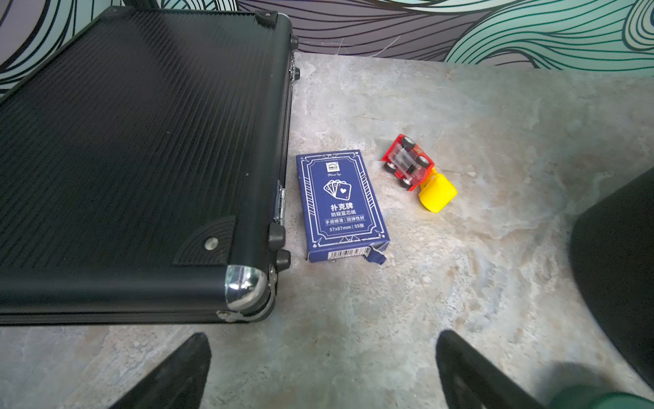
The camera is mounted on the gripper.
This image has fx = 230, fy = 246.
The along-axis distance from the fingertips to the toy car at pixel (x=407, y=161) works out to 5.4 inches.
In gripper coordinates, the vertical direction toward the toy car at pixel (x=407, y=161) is up.
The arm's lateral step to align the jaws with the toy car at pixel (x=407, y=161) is 3.0 inches to the right.
